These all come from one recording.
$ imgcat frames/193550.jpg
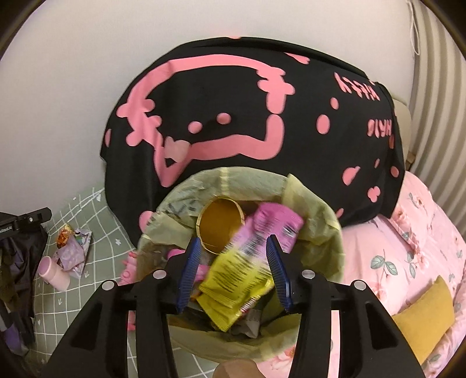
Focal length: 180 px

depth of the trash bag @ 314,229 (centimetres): 17.3
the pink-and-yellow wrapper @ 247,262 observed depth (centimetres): 17.8
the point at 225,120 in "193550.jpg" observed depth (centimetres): 25.2
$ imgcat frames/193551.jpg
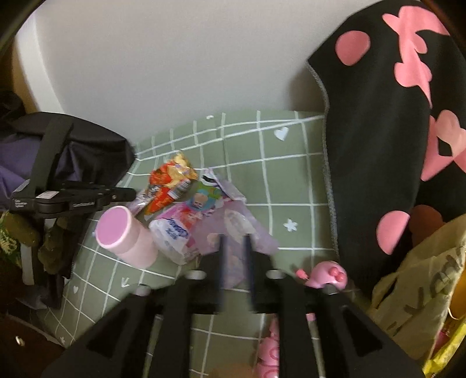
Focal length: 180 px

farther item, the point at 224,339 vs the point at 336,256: point at 336,256
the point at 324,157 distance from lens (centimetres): 13.2
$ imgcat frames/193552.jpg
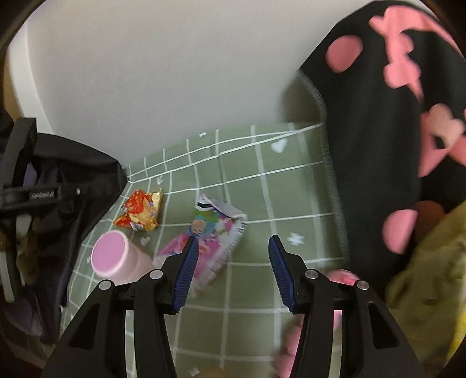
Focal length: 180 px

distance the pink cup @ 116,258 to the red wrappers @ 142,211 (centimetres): 9.9
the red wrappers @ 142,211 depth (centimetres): 21.6
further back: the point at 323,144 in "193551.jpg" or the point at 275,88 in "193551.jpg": point at 275,88 in "193551.jpg"
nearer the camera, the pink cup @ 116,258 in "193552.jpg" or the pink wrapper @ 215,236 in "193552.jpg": pink cup
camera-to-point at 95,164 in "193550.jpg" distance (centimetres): 31.0
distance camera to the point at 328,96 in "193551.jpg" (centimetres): 13.2
